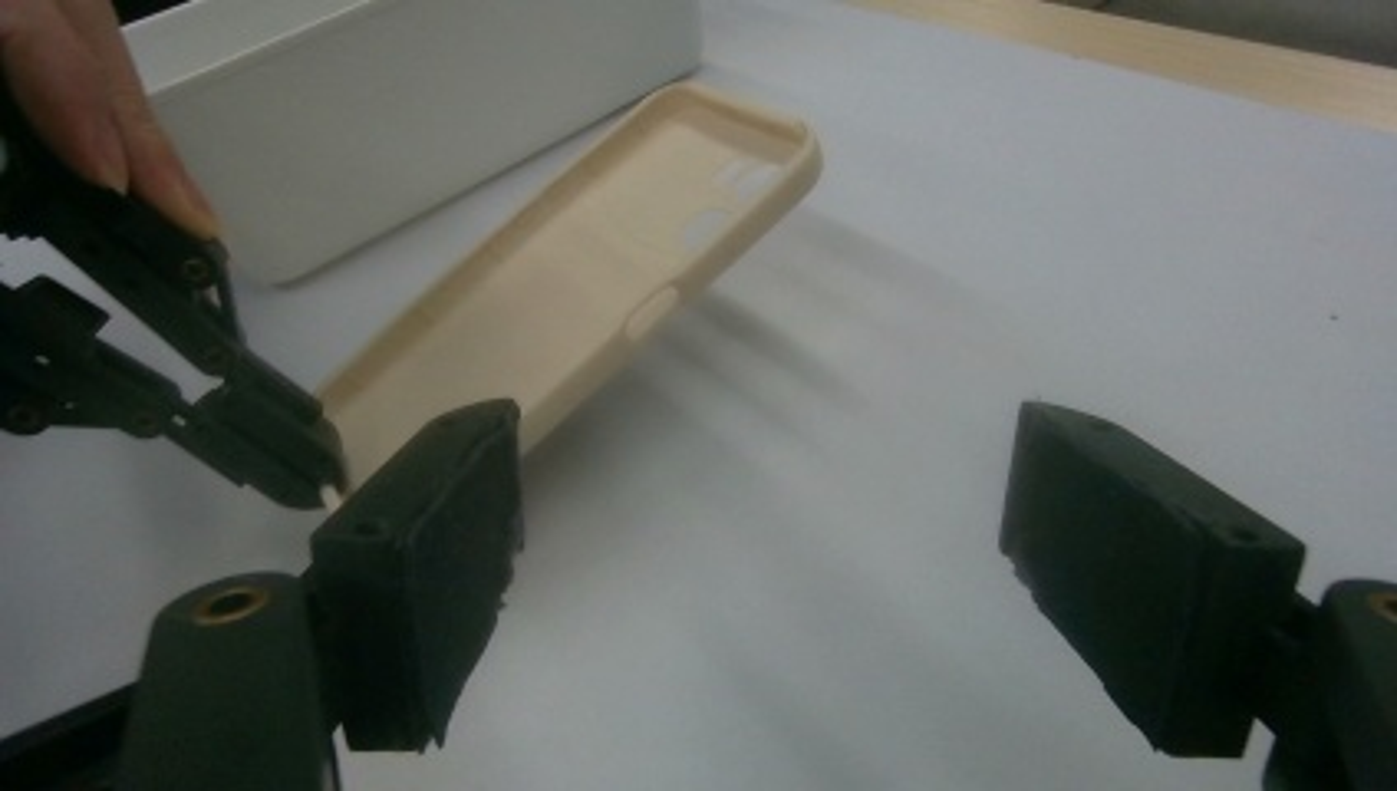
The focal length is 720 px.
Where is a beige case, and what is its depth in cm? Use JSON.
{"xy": [535, 318], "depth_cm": 22.2}
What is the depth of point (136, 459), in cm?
26.7
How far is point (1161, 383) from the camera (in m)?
0.217
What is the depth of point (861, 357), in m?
0.244
